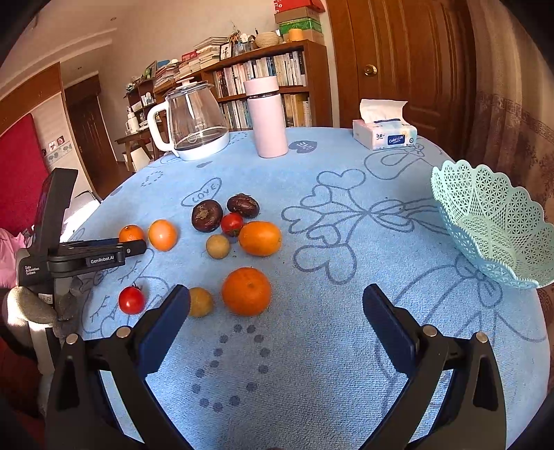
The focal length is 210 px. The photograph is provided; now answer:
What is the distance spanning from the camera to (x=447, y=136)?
30.75 inches

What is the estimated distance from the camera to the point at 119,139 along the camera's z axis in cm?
205.8

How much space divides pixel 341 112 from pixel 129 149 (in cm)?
283.4

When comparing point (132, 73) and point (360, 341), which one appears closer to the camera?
point (360, 341)

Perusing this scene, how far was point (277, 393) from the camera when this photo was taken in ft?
0.36

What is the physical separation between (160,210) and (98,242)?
122 millimetres

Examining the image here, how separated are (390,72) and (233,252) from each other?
3.912 ft

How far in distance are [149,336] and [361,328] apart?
0.460 feet

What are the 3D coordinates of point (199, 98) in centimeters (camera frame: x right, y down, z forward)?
(-17.8, -30.2, 41.4)

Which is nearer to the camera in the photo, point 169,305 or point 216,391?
point 169,305

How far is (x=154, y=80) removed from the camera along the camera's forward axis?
1749 millimetres

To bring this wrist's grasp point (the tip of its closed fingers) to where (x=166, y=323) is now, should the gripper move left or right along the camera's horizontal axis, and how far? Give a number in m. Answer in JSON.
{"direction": "left", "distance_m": 0.048}

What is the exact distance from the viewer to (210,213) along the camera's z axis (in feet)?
0.82

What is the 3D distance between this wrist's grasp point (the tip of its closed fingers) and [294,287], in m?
0.05

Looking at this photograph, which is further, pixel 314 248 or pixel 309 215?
pixel 309 215

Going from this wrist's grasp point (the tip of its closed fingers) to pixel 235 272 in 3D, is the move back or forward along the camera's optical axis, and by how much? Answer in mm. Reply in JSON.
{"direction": "forward", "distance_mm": 33}

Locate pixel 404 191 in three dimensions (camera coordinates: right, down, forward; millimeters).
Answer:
(183, -49, 259)

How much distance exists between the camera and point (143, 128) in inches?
65.78

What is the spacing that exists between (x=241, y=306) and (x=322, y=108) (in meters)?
1.15

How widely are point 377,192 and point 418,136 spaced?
33.6 cm

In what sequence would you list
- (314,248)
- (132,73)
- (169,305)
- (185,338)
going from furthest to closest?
(132,73)
(314,248)
(185,338)
(169,305)

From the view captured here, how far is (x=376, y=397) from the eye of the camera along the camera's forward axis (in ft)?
0.31

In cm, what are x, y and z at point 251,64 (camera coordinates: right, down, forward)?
(-14.5, -98.7, 101.0)

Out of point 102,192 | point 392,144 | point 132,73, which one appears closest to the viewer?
point 392,144

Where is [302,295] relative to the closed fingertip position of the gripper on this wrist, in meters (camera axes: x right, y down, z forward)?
(0.022, 0.021, 0.042)

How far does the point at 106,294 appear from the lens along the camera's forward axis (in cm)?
18.6

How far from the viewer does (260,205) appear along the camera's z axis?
284 mm
